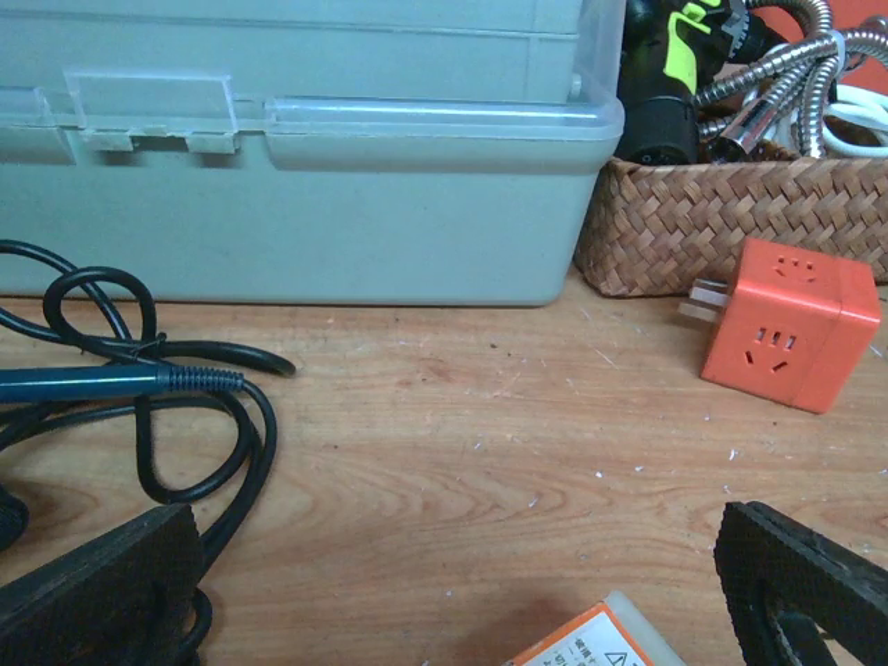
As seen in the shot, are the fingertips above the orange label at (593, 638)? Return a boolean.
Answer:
true
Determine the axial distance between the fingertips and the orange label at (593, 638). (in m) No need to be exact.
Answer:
approximately 0.02 metres
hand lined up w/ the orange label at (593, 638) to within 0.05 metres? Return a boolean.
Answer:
false
